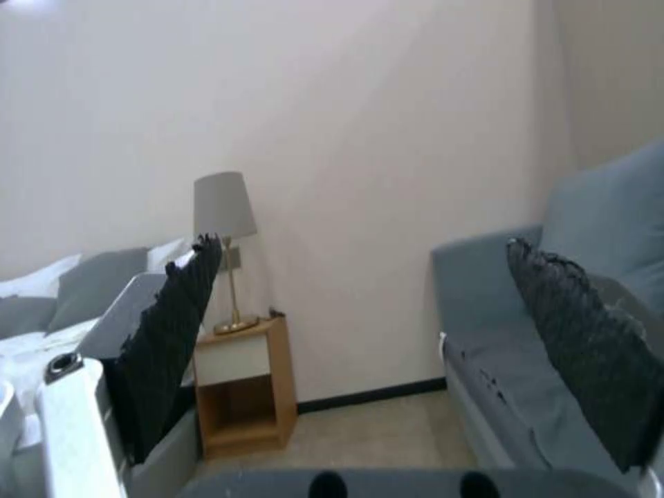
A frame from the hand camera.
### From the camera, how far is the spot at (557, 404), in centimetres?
76.0 centimetres

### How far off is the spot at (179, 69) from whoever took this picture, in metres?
1.909 metres

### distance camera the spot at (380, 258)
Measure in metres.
1.847 metres

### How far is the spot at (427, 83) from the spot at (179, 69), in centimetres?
138.5 centimetres

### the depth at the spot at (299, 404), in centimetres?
191.3 centimetres

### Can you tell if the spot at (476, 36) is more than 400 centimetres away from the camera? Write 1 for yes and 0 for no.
0

